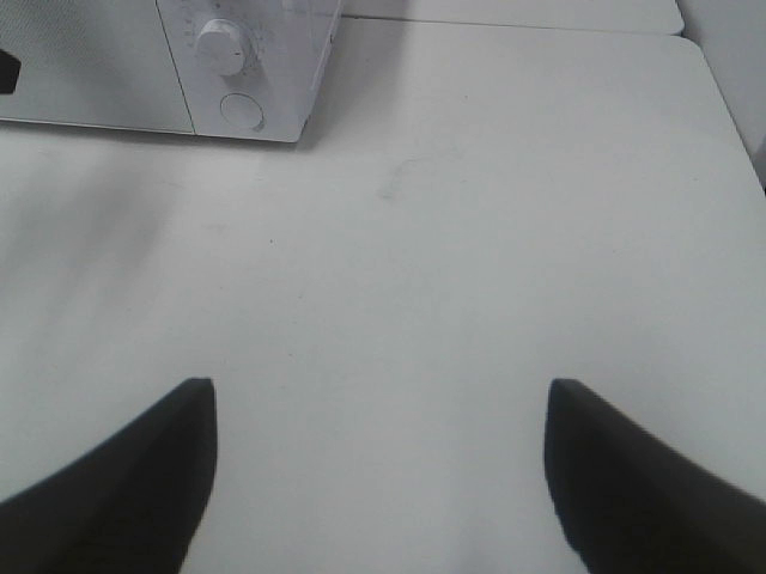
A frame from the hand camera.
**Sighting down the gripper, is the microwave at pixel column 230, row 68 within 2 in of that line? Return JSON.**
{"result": false}

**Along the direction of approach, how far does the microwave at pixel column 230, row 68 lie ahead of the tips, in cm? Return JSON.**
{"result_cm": 37.3}

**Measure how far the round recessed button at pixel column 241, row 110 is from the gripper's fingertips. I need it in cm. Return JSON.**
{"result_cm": 42.7}

